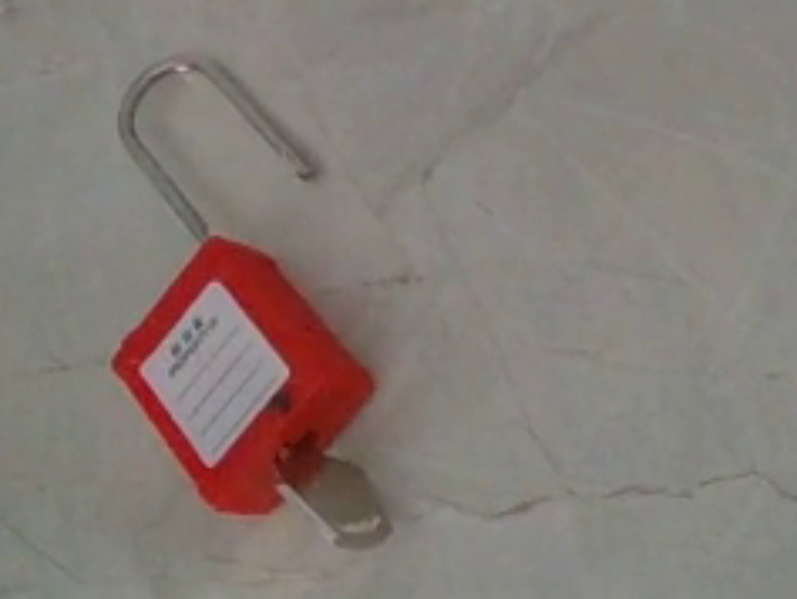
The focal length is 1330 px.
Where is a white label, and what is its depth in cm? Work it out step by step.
Location: (216, 371)
Edges: (172, 414), (258, 328)
Apparent size = sqrt((258 - 172)**2 + (414 - 328)**2) = 122 px
True size ~ 2.6 cm
Depth = focal length * true size / apparent size = 1330 * 2.6 / 122 = 28.3 cm
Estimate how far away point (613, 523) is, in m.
0.246
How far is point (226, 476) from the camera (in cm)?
26.6
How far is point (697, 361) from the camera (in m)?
0.246
